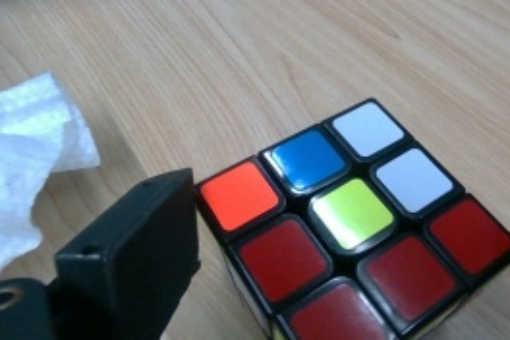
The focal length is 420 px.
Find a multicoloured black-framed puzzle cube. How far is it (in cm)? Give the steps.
Position in the image: (360, 238)
Opposite edges: (307, 130), (416, 339)
Size in the image = sqrt((416 - 307)^2 + (339 - 130)^2) = 236 px
True size: about 5.3 cm
Distance = focal length * true size / size in the image = 420 * 5.3 / 236 = 9.4 cm
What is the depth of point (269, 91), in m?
0.192
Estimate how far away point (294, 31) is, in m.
0.215
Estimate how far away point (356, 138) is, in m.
0.103
